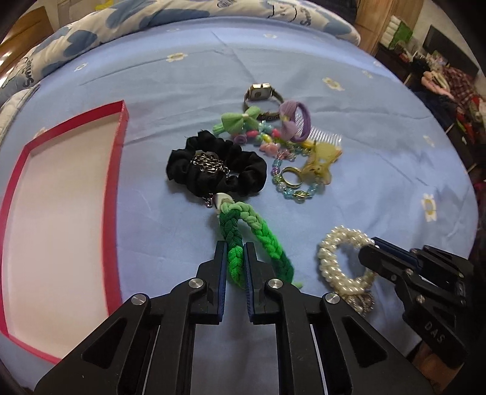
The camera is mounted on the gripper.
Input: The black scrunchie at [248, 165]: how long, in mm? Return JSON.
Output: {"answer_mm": 83}
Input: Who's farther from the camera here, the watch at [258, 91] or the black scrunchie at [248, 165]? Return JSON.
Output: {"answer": "watch"}
